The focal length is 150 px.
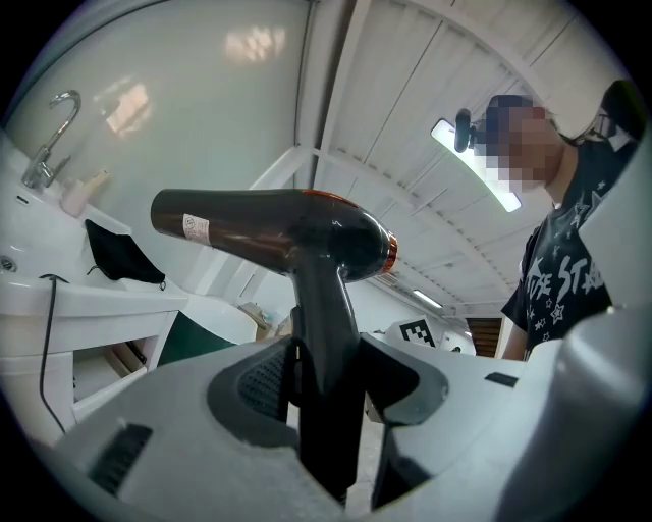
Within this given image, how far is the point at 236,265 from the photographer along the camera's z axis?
183.6 cm

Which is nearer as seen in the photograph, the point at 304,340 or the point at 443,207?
the point at 304,340

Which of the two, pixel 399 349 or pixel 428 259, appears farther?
pixel 428 259

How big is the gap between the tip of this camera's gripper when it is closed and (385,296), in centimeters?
455.7

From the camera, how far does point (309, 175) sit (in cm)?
234.2

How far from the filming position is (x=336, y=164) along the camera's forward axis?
1.952 meters

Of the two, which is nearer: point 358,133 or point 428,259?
point 358,133

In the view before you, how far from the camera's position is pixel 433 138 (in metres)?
0.960

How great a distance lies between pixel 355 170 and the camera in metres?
1.896

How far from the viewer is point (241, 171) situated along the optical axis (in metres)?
1.180

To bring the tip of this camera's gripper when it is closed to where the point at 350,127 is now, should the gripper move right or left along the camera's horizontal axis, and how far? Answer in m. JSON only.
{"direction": "right", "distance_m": 0.293}

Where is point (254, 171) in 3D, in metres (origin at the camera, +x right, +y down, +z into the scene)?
(-0.726, -0.882, 1.349)

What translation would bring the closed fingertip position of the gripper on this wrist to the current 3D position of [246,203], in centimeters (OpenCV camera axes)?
(-7.5, -10.0, 0.7)

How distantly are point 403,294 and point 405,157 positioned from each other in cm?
378.0

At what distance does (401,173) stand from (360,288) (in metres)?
3.082

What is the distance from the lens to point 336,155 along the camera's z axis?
1.886 m

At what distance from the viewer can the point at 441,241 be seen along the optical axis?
2363mm

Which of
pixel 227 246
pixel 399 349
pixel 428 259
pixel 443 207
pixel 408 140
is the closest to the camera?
pixel 399 349

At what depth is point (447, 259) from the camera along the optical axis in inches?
102.75

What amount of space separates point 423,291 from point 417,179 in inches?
127.84

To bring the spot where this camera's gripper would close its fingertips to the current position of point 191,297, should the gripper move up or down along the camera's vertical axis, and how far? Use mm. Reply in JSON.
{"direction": "down", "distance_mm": 266}

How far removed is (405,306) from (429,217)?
316.7cm

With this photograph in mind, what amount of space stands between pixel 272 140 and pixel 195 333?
1.721 meters

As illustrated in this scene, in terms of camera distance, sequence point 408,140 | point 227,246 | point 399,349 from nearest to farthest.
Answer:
point 399,349
point 227,246
point 408,140

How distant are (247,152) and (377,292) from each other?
166.16 inches

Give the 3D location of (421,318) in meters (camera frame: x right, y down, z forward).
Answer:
(0.147, 0.092, 0.207)

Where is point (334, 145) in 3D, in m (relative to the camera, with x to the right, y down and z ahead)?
(0.118, -1.590, 1.860)
